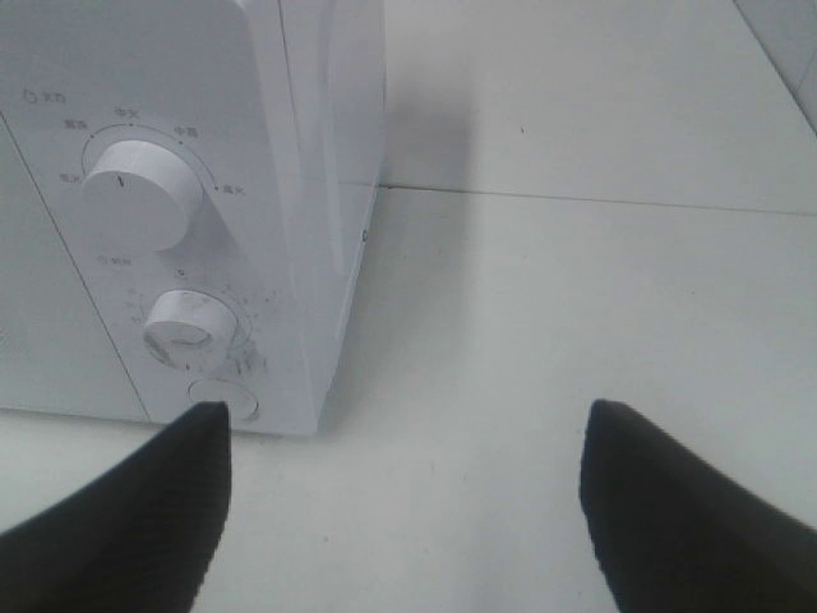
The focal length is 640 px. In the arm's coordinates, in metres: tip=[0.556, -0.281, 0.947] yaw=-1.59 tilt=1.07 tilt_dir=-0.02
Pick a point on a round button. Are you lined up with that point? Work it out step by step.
Round button: pixel (143, 194)
Spot straight below the gripper: below the image
Gap right in the image ≈ -0.087 m
Gap up in the image ≈ 0.110 m
Image right, in the arm's axes = (cos(yaw), sin(yaw)) = (cos(-1.59), sin(-1.59)) = (-0.019, -1.000)
Image up, in the arm's axes = (-sin(yaw), cos(yaw)) = (1.000, -0.019)
Move = gap right × image right + gap up × image up = -0.087 × (-0.019, -1.000) + 0.110 × (1.000, -0.019) = (0.112, 0.085) m
New position = tip + move = (0.556, -0.281) + (0.112, 0.085) = (0.668, -0.196) m
Length of the move = √(0.112² + 0.085²) = 0.141 m
Lined up (within 0.02 m)? 0.141 ≥ 0.02, so no
